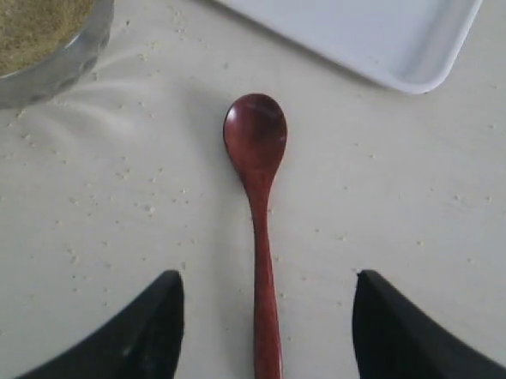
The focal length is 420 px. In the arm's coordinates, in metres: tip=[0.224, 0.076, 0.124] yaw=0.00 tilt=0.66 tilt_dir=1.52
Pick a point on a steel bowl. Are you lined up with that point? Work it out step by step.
Steel bowl: at (33, 85)
Where the gripper would land, going straight down: (256, 311)
Offset right in the image: about -0.123 m
Offset up in the image: about 0.112 m
Image right, in the arm's axes = (cos(yaw), sin(yaw)) = (cos(0.00), sin(0.00)) = (1.000, 0.000)
Image up, in the arm's axes = (-sin(yaw), cos(yaw)) = (0.000, 1.000)
Move = offset right * image right + offset up * image up = -0.123 * (1.000, 0.000) + 0.112 * (0.000, 1.000) = (-0.123, 0.112) m
Target = tip + move = (0.224, 0.076) + (-0.123, 0.112) = (0.101, 0.188) m
Distance to move = sqrt((-0.123)^2 + 0.112^2) = 0.166 m
Lined up (within 0.02 m)? 0.166 >= 0.02, so no
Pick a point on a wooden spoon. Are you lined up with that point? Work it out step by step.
Wooden spoon: at (254, 130)
Where the gripper would land, going straight down: (256, 311)
Offset right in the image: about -0.005 m
Offset up in the image: about 0.111 m
Image right, in the arm's axes = (cos(yaw), sin(yaw)) = (cos(0.00), sin(0.00)) = (1.000, 0.000)
Image up, in the arm's axes = (-sin(yaw), cos(yaw)) = (0.000, 1.000)
Move = offset right * image right + offset up * image up = -0.005 * (1.000, 0.000) + 0.111 * (0.000, 1.000) = (-0.005, 0.111) m
Target = tip + move = (0.224, 0.076) + (-0.005, 0.111) = (0.219, 0.187) m
Distance to move = sqrt((-0.005)^2 + 0.111^2) = 0.111 m
Lined up (within 0.02 m)? 0.111 >= 0.02, so no
